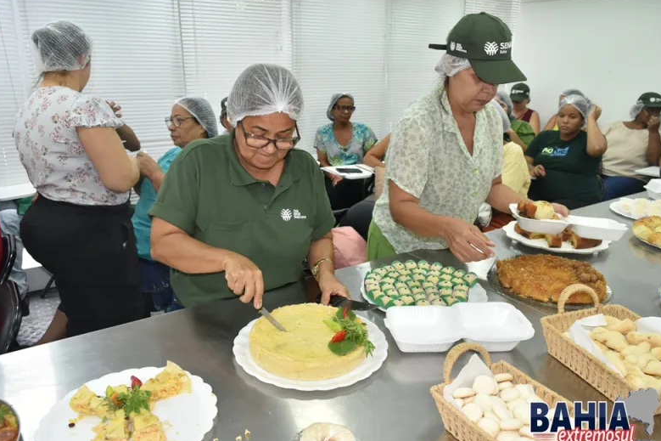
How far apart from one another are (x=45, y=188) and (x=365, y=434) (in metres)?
2.23

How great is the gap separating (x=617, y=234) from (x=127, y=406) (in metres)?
2.09

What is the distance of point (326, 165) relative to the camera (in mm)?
6385

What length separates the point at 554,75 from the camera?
25.5 feet

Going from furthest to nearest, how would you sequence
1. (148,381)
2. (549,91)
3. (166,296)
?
1. (549,91)
2. (166,296)
3. (148,381)

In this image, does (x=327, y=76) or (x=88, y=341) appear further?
(x=327, y=76)

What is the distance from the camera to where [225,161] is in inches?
73.6

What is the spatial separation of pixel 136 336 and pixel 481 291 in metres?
1.25

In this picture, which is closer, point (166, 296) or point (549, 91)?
point (166, 296)

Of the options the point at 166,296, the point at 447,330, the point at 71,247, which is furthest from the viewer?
the point at 166,296

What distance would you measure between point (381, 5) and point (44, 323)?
18.6ft

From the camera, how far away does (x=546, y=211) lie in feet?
7.45

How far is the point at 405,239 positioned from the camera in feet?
8.01

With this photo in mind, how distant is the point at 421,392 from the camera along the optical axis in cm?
133

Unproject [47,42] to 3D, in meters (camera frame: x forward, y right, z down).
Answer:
(2.62, -1.53, -0.96)

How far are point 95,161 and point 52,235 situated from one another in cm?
47

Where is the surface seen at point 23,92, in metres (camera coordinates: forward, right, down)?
(4.77, -3.03, -1.26)

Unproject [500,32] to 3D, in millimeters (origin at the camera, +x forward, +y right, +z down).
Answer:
(2042, 715, -790)

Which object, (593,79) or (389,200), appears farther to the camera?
(593,79)

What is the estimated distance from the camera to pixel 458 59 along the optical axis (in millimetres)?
2130

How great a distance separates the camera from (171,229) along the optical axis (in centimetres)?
178

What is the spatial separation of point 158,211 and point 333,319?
30.2 inches

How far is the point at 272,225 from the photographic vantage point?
74.3 inches
